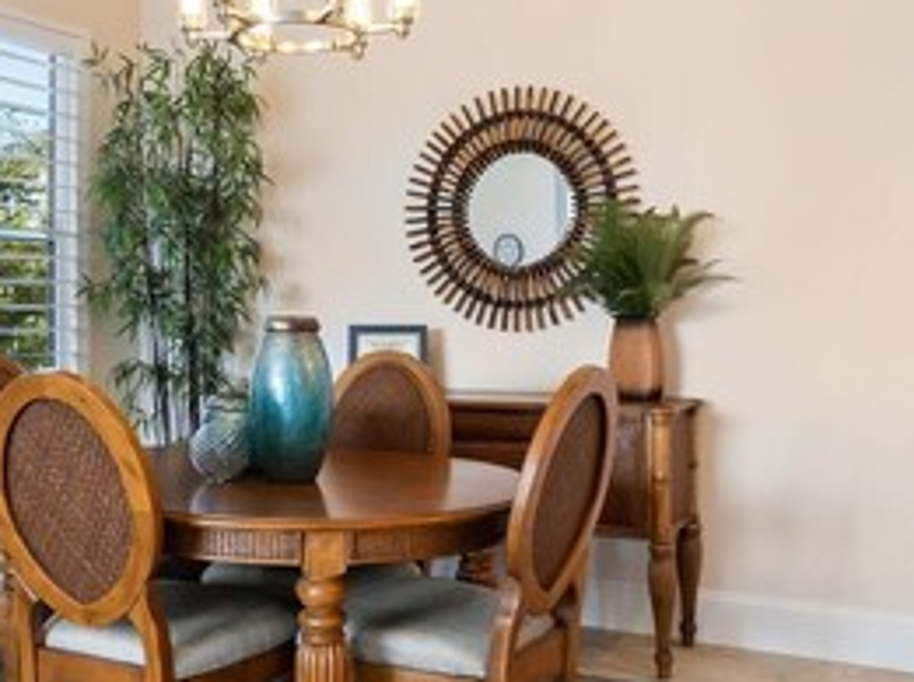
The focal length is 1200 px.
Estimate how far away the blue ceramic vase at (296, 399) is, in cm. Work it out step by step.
Edges: (296, 314), (285, 483)
Actual span: about 38.3 cm
Span in pixels = sqrt((296 - 285)^2 + (483 - 314)^2) = 169 px
Distance from the camera = focal length * actual span / span in pixels = 1200 * 38.3 / 169 = 272.0 cm
